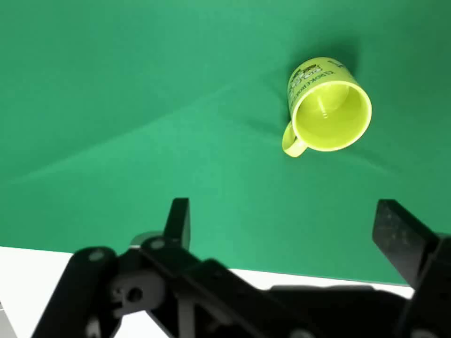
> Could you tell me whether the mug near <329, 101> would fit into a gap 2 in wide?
no
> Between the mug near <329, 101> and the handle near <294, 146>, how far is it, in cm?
The Euclidean distance from the handle near <294, 146> to the mug near <329, 101> measures 9.0 cm.
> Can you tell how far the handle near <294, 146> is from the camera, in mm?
The estimated depth of the handle near <294, 146> from the camera is 431 mm.
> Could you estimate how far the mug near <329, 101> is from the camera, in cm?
The camera is separated from the mug near <329, 101> by 46.5 cm.
